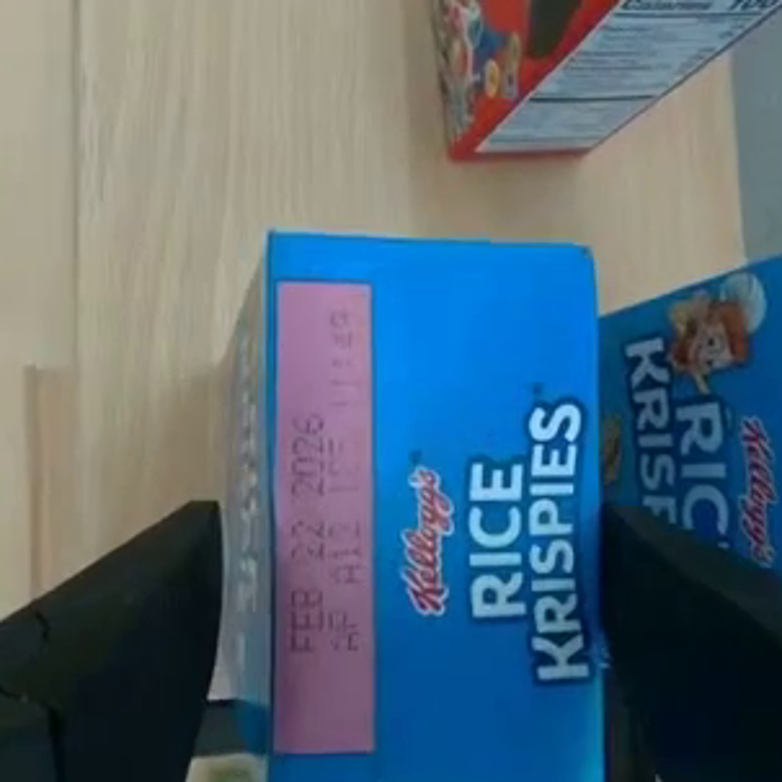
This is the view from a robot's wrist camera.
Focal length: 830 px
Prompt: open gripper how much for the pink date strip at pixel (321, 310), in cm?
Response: 1.1 cm

